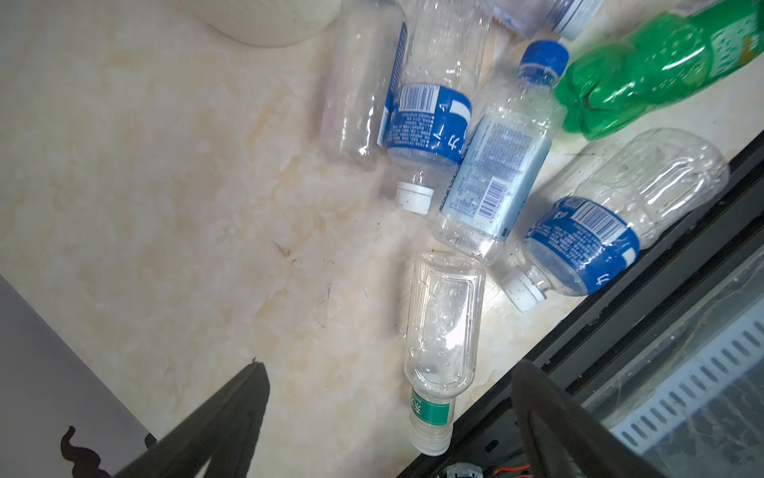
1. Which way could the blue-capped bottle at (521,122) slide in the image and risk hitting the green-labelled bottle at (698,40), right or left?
right
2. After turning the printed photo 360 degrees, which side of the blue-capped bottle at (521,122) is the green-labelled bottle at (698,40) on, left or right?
right
